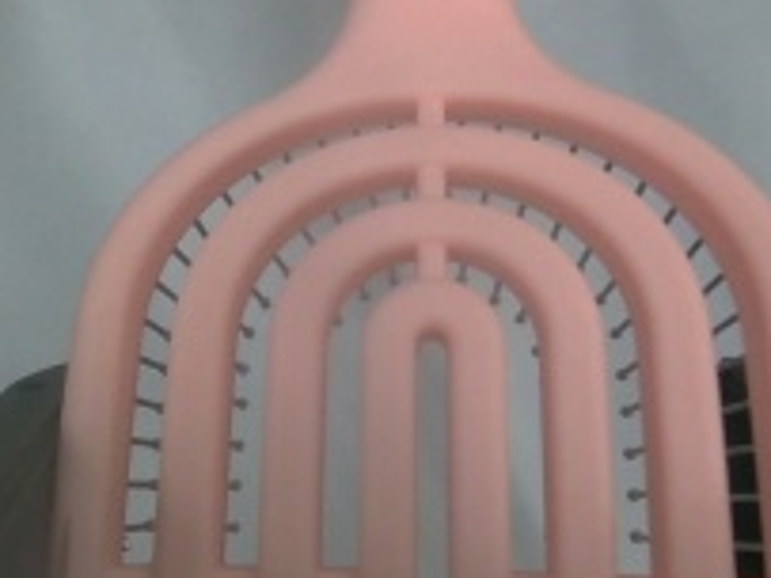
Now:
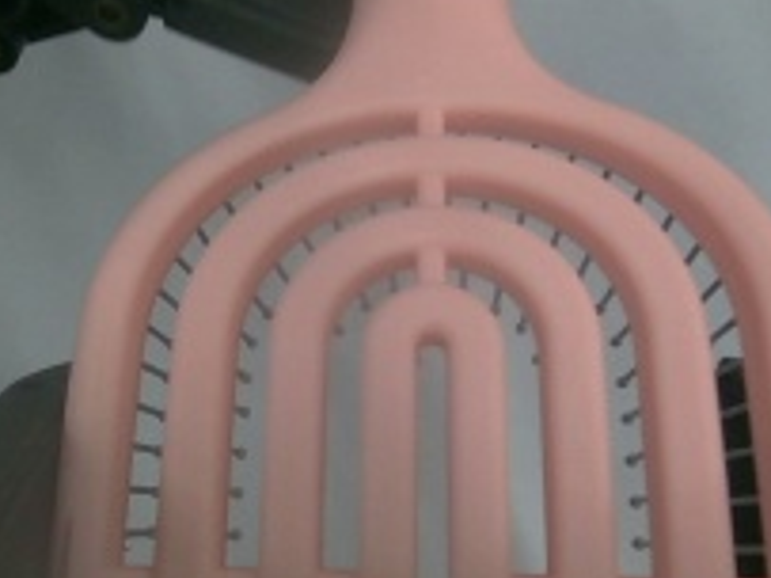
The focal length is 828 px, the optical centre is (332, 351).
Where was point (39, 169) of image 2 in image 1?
[11, 106]
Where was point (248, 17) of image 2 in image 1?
moved
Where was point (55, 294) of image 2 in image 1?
[29, 232]
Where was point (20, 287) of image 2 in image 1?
out of view
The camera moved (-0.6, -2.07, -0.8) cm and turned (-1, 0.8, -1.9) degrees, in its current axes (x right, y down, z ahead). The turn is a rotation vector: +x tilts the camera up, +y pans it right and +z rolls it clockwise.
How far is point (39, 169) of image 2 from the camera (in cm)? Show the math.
In image 1: (11, 106)
Lens distortion: small
Corrected for the turn = (11, 106) rotated by (1, -0.8, 1.9) degrees = (4, 78)
Parallax in y = 78 − 169 = -91 px
Pixels from centre = 78 − 351 = -273 px
Depth = (focal length × move down − pixels from centre × move ahead) ÷ parallax = (828 × (-2.07) − (-273) × (-0.8)) ÷ (-91) = (-1713.96 − 218.4) ÷ (-91) = -1932.36 ÷ (-91) = 21.2 cm
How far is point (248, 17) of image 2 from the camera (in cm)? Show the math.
In image 1: it moved, so can't triangulate
Depth by eye ≈ 11.7 cm
